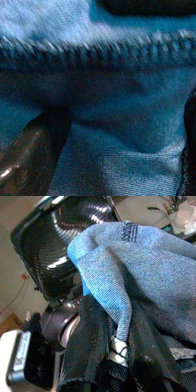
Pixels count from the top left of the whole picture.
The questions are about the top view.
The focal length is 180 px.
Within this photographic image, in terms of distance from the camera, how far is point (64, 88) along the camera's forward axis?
0.251 ft

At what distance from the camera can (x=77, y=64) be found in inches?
2.55

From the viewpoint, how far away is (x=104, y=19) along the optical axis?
2.46 inches

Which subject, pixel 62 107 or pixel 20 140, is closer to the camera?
pixel 20 140

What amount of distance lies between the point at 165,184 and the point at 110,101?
5.0cm

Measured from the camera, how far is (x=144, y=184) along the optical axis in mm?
84

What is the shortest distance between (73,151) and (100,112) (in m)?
0.029

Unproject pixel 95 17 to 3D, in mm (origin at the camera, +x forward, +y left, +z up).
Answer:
(63, 1, 29)

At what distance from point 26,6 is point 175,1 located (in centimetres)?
5.3

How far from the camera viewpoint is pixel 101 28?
0.062 meters

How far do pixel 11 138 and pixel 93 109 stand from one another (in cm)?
4.7

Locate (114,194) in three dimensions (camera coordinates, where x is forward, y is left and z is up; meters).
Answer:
(0.086, -0.008, -0.047)

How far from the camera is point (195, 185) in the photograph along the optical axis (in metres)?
0.079

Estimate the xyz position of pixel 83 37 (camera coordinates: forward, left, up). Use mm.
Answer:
(62, 5, 21)

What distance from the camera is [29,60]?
0.063 meters

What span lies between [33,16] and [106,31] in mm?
27

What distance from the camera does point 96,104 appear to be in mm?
81

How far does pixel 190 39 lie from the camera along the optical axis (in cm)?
5.5

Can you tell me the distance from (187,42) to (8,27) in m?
0.062

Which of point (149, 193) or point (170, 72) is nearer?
point (170, 72)
